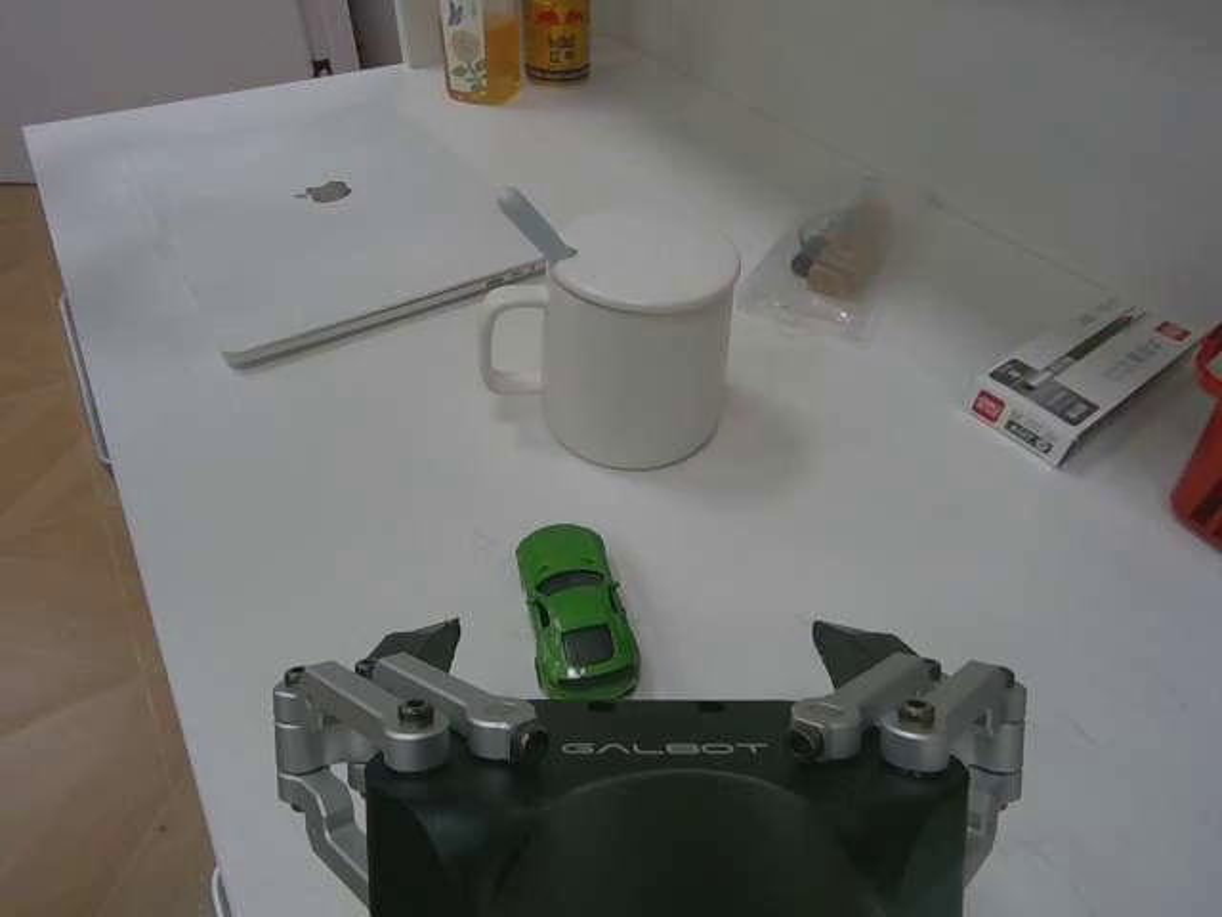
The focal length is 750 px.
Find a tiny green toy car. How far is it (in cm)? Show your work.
Position in the image: (577, 608)
Edges: (529, 622), (623, 605)
Span in the image = √((623 − 529)² + (622 − 605)²) = 96 px
True span ≈ 3.7 cm
Distance = focal length × true span ÷ span in the image = 750 × 3.7 ÷ 96 = 28.9 cm
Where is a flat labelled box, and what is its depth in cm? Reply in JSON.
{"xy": [1089, 365], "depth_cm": 39.9}
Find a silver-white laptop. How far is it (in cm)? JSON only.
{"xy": [346, 230], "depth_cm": 50.0}
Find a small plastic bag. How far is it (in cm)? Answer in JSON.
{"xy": [841, 258], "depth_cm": 48.3}
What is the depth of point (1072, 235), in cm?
50.0
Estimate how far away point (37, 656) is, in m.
1.071
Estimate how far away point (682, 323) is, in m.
0.313
